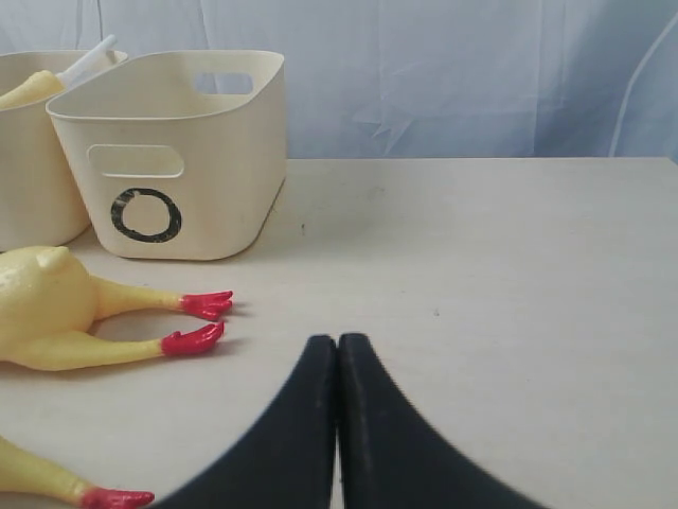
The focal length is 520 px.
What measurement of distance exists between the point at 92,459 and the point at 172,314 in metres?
0.132

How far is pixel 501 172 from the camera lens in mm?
643

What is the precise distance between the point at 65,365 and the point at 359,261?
0.251 m

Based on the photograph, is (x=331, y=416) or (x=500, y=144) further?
(x=500, y=144)

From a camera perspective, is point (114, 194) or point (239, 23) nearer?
point (114, 194)

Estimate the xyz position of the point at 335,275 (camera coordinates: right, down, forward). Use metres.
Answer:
(-0.002, 0.039, 0.469)

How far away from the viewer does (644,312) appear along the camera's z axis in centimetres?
41.4

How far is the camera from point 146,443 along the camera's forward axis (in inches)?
12.72

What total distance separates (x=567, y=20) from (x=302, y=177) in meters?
0.396

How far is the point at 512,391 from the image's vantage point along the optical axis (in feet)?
1.147

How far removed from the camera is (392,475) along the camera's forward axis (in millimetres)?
65

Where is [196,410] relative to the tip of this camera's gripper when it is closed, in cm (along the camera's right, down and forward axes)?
(-9.1, 8.5, 22.3)

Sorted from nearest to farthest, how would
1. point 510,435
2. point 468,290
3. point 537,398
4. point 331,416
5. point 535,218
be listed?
point 331,416, point 510,435, point 537,398, point 468,290, point 535,218

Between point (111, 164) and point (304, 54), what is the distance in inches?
15.09

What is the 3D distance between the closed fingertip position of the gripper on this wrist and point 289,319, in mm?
303

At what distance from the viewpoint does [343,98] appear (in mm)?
764

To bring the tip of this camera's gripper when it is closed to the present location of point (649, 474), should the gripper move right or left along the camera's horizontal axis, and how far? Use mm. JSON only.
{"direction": "right", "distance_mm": 176}

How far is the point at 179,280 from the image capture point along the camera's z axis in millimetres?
470

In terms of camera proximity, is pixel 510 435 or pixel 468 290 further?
pixel 468 290

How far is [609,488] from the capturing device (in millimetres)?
289

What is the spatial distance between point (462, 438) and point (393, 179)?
368mm

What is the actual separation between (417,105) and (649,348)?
18.62 inches

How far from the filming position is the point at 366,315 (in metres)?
0.420

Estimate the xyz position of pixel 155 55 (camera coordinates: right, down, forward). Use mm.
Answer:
(-211, -205, 611)

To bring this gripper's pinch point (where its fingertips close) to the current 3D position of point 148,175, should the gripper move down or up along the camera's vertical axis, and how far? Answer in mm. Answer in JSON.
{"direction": "up", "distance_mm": 81}

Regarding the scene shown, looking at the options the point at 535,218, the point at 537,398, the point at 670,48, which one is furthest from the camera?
the point at 670,48

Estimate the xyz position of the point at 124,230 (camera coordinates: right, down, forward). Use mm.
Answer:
(-192, -2, 475)
